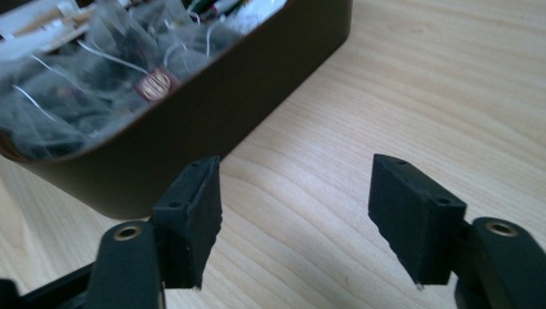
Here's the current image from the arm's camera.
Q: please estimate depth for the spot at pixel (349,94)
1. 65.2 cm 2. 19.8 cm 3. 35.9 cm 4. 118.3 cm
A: 2.
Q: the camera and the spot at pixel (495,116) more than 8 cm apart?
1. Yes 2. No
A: 1.
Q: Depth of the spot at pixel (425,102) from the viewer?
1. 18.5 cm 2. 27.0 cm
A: 1.
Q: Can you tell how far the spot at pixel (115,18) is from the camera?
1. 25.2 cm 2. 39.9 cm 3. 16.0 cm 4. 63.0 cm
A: 3.
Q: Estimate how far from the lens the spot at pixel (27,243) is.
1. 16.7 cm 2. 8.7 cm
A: 1.
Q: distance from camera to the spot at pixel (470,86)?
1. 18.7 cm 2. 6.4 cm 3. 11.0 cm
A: 1.
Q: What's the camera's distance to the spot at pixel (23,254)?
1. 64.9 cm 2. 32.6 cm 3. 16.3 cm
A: 3.
